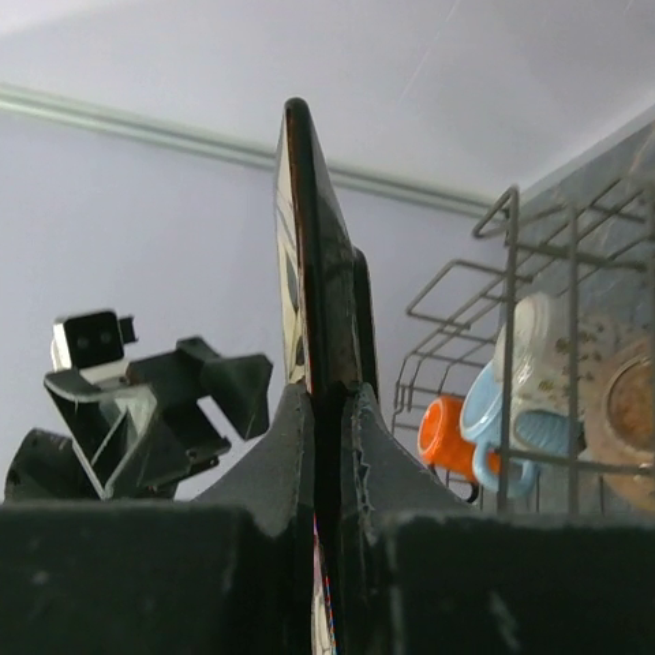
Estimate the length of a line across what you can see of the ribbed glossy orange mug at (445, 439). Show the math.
True span ≈ 8.5 cm
Endpoints: (442, 396), (448, 469)
Span in pixels = √((448 - 442)² + (469 - 396)²) = 73 px
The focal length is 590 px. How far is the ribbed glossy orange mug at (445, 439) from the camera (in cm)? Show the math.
Depth = focal length · true span / span in pixels = 590 · 8.5 / 73 = 68.7 cm
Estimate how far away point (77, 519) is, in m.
0.034
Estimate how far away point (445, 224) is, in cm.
96.5
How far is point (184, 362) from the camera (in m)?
0.449
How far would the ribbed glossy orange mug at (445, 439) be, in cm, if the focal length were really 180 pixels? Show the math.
Depth = focal length · true span / span in pixels = 180 · 8.5 / 73 = 21.0 cm
